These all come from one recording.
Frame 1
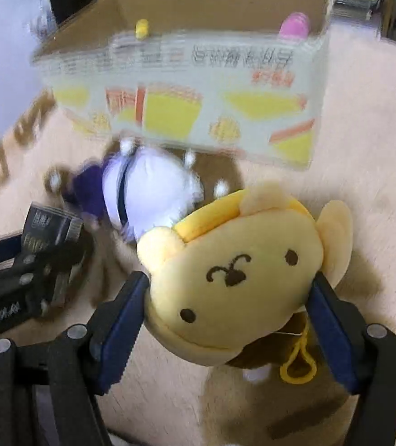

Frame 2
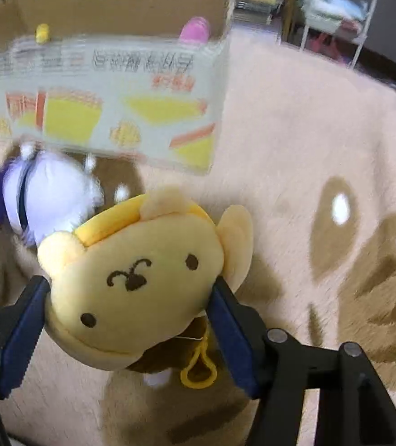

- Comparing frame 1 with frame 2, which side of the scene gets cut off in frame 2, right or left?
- Left
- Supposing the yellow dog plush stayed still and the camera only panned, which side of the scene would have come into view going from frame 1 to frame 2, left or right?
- Right
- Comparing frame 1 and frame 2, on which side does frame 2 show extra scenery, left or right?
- Right
